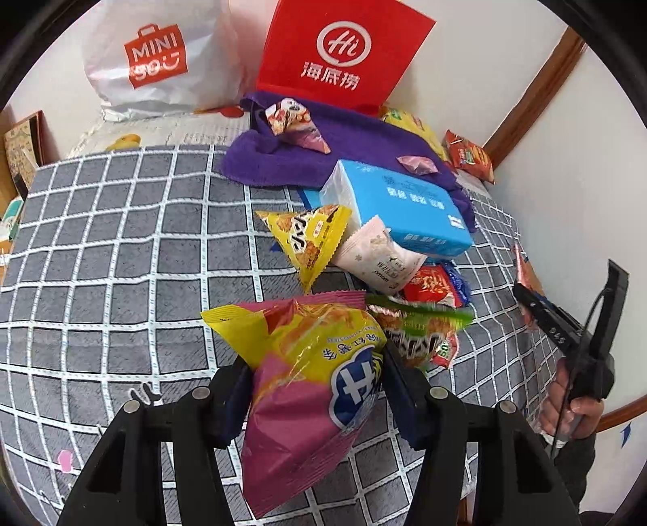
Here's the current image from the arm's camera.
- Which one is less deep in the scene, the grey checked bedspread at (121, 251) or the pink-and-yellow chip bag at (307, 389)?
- the pink-and-yellow chip bag
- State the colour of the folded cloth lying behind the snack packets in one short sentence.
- The folded cloth is purple.
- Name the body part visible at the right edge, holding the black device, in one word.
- Hand
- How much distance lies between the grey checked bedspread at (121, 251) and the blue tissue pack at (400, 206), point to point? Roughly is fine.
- approximately 25 centimeters
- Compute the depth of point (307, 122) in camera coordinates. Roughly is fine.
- approximately 26 centimeters
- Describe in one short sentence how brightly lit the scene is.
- The scene is brightly and evenly lit.
